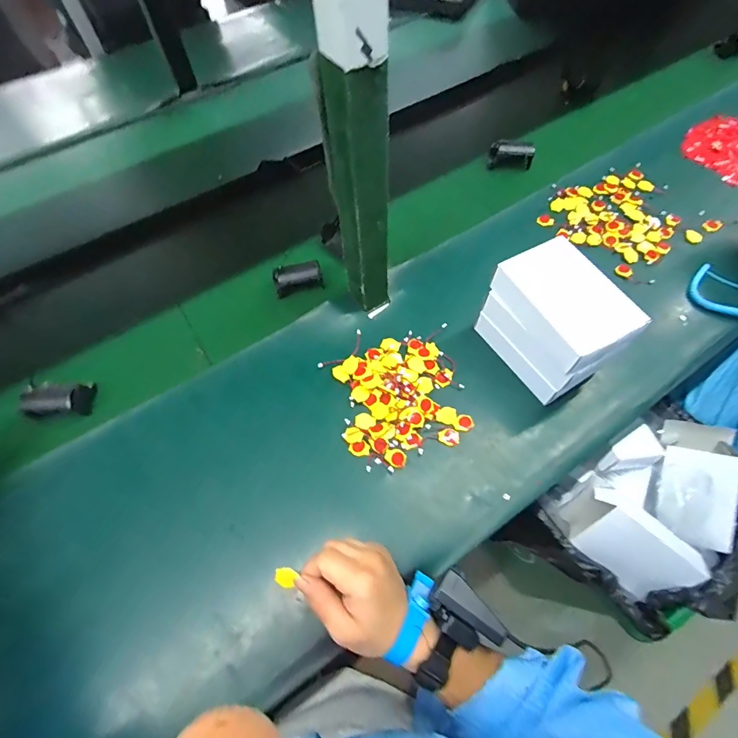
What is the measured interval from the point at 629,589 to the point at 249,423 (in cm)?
59.4

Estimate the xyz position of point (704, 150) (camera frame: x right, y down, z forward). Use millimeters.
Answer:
(597, -389, 728)

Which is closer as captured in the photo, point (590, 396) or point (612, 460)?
point (590, 396)

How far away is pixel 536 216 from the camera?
0.654 metres

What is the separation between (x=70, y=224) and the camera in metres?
0.805

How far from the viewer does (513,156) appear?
0.726 metres

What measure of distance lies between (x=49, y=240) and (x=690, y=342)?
1096 mm

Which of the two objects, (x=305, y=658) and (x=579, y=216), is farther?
(x=579, y=216)

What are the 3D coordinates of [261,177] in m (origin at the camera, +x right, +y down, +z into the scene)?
(-0.194, -0.346, 0.739)

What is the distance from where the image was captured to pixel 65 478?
0.481 meters

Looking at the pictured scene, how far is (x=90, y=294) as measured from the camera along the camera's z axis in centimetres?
65.4

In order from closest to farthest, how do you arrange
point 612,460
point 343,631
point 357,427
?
point 343,631 → point 357,427 → point 612,460

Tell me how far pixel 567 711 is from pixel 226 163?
1.062 m

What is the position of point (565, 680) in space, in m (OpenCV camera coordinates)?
(0.165, 0.260, 0.342)

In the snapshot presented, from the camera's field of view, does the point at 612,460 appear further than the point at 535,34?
No

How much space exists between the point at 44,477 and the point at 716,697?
139.9 centimetres

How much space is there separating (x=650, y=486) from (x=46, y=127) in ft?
5.245

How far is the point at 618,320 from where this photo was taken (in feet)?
1.371

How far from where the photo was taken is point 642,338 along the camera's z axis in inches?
21.75

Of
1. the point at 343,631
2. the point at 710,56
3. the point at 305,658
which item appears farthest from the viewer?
the point at 710,56

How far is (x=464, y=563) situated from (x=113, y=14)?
163.8 cm

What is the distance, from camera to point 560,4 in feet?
3.378

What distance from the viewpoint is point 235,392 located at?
529 mm
